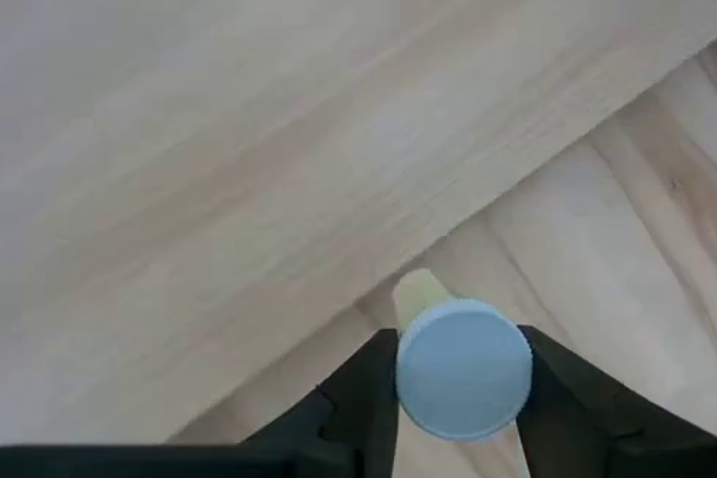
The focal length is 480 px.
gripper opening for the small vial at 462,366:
2.5cm
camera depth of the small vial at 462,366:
9.1cm
